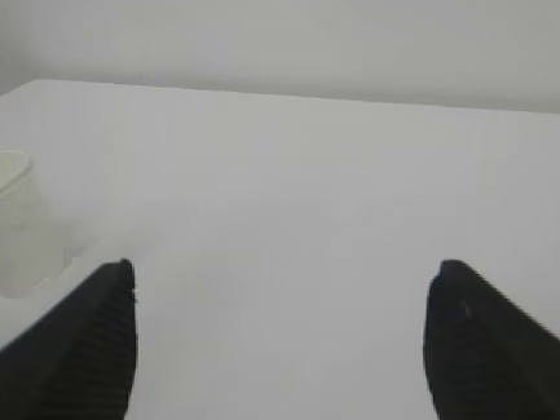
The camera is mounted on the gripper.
If I'm looking through this camera, how far away is pixel (12, 27)? Use cm. No need to be exact. Leave out the unit.
=> 81
the camera and pixel (427, 154) less than 40 cm apart?
=> No.
What's the distance to pixel (233, 53) from the camera position? Use cm. No need to be exact. Leave out the unit.
=> 62
What's the z-distance of pixel (515, 54) from the camera? Use cm. No need to be exact. Leave out the unit.
=> 47
Measured from the camera, is pixel (135, 136) farther than pixel (105, 393)?
=> Yes.
Compute the depth of pixel (256, 344) in camera coordinates. Use cm. No need to be exact. Leave out the unit.
=> 36
What's the length of the vector from pixel (12, 27) to pixel (427, 154)? Use cm. No need to be exact. Leave out the unit.
=> 60
Kindly provide the distance between pixel (233, 53) and pixel (105, 393). Use cm. No need to be exact. Leave out the unit.
=> 55
